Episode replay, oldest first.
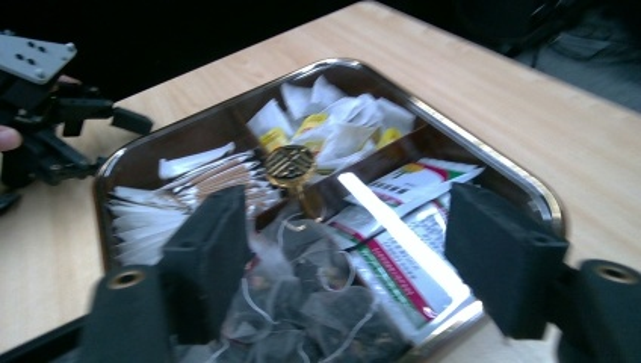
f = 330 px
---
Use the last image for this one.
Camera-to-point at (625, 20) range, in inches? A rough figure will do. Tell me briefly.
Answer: The depth is 56 inches.
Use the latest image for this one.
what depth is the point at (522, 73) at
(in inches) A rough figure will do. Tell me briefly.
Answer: 15 inches from the camera.
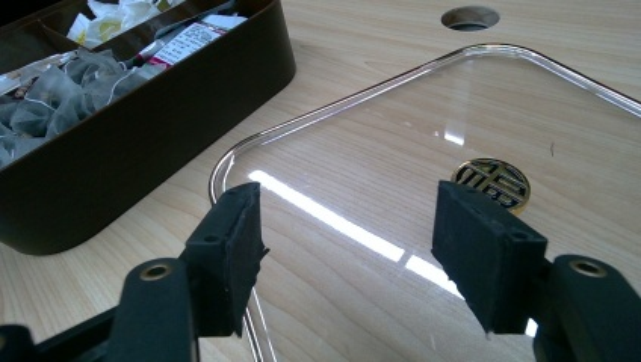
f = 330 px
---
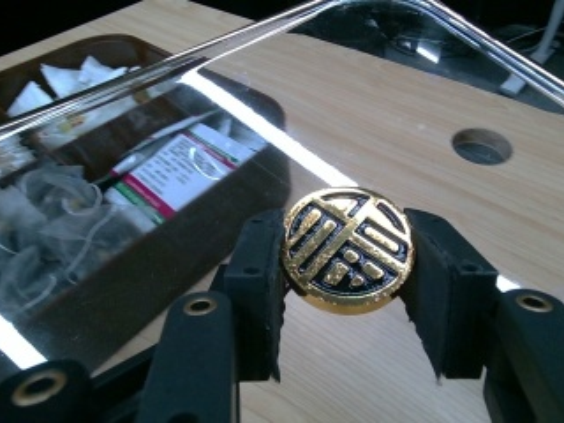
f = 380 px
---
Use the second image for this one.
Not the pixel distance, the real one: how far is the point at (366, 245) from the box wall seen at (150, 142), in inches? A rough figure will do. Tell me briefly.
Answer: It comes to 6 inches.
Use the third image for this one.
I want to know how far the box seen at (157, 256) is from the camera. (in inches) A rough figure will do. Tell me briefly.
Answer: The box seen at (157, 256) sits about 8 inches away.
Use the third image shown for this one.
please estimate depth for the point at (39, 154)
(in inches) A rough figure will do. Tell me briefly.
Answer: That's 11 inches.
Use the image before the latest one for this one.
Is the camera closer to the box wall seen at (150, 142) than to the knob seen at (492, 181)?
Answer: No.
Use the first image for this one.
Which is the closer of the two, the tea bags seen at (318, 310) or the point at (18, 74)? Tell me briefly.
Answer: The tea bags seen at (318, 310) are in front.
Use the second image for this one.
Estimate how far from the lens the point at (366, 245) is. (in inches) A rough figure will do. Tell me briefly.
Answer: Around 7 inches.
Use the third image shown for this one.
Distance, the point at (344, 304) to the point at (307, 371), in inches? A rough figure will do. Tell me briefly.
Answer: They're about 6 inches apart.
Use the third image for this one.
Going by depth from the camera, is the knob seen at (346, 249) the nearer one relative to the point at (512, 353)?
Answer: No.
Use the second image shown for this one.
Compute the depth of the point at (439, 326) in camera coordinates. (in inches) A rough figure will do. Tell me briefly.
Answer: Roughly 5 inches from the viewpoint.
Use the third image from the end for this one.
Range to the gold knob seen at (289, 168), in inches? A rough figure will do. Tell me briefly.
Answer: It's about 8 inches away.
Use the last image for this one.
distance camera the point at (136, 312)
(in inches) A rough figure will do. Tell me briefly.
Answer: Approximately 9 inches.
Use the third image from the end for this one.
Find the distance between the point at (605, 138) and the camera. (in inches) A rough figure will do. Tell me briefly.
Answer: The camera is 12 inches from the point at (605, 138).
